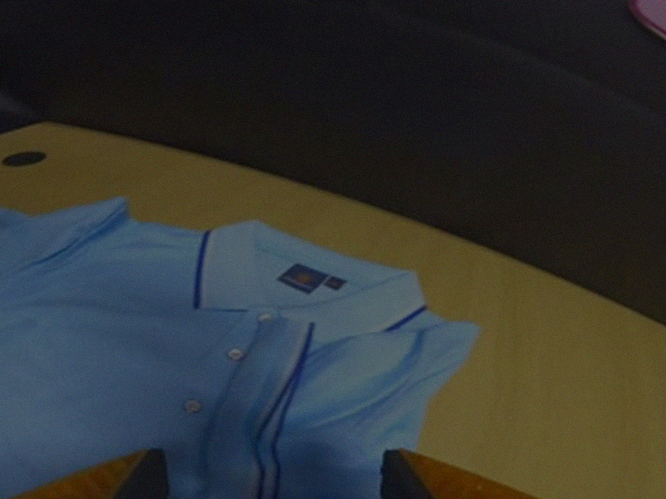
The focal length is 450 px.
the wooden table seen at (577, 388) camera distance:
31 cm
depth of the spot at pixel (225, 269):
30 cm
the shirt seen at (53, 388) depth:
19 cm
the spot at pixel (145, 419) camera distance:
20 cm
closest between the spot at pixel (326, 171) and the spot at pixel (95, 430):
the spot at pixel (95, 430)
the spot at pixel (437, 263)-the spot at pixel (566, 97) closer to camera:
the spot at pixel (566, 97)
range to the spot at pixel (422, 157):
42 cm
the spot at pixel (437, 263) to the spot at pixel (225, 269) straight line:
21 cm
